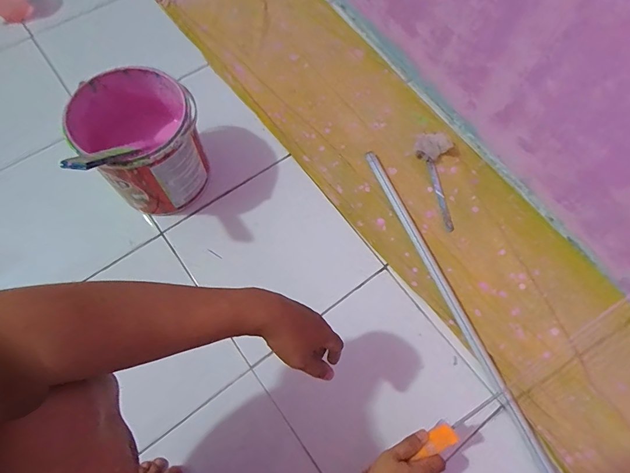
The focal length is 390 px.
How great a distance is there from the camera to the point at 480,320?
0.69 metres

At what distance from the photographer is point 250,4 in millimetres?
938

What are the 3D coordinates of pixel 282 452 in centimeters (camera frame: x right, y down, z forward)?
(-5.2, 34.6, 62.0)

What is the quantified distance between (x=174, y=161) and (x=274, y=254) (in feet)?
0.77

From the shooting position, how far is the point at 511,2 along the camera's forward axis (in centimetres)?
60.8

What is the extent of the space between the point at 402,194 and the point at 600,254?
0.38m

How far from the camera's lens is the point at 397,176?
2.578 feet

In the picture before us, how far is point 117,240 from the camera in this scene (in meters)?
1.14

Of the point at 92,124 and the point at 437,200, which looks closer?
the point at 92,124

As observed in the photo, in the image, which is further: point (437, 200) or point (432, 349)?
point (437, 200)

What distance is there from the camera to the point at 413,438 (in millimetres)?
542

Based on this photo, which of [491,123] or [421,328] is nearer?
[421,328]

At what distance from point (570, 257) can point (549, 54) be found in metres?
0.37

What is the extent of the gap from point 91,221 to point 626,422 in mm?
1237

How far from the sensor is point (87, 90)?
0.61m

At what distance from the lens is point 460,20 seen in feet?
2.33

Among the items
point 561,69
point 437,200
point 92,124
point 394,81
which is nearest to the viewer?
point 561,69

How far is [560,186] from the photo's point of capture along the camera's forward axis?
0.71 meters

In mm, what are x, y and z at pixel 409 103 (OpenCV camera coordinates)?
(204, -287, 840)

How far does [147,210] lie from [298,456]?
50.9 cm

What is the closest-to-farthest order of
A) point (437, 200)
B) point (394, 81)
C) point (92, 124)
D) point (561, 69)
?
point (561, 69) → point (92, 124) → point (437, 200) → point (394, 81)

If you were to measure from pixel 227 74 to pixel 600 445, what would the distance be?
3.232ft

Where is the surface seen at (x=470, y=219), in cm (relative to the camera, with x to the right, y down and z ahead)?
(30.5, -3.3, 76.0)
